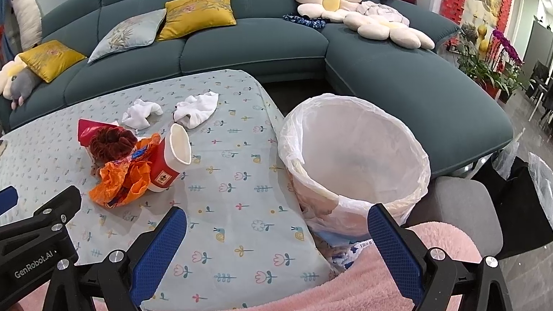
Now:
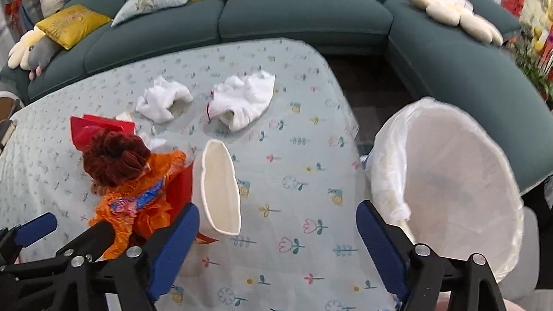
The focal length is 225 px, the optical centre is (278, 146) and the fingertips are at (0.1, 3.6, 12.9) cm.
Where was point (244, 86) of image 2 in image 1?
[197, 100]
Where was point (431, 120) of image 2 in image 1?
[335, 109]
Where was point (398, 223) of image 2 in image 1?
[292, 162]
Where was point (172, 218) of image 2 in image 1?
[151, 168]
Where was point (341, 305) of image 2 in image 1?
[263, 223]
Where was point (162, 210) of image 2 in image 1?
[146, 162]
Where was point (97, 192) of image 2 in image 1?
[95, 173]
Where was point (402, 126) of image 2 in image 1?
[299, 109]
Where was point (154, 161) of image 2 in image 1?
[139, 144]
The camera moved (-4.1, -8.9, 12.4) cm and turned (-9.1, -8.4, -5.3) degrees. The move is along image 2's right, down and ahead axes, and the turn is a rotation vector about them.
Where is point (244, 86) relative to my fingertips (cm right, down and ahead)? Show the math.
Match in image 1: (197, 100)
Lens distortion: too large to triangulate
Depth ≈ 30.0 cm
Right of the camera ≈ -4.7 cm
Down from the camera ≈ -8.4 cm
From the fingertips = (right, down, depth) - fingertips = (-4.7, -8.4, 30.0) - (0.1, 3.6, 12.9) = (-4.8, -12.0, 17.1) cm
Between the fingers? no
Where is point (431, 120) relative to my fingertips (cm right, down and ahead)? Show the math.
Match in image 1: (335, 109)
Lens distortion: too large to triangulate
Depth ≈ 26.5 cm
Right of the camera ≈ 21.9 cm
Down from the camera ≈ -3.7 cm
From the fingertips = (right, down, depth) - fingertips = (21.9, -3.7, 26.5) - (0.1, 3.6, 12.9) = (21.8, -7.3, 13.6) cm
Between the fingers? no
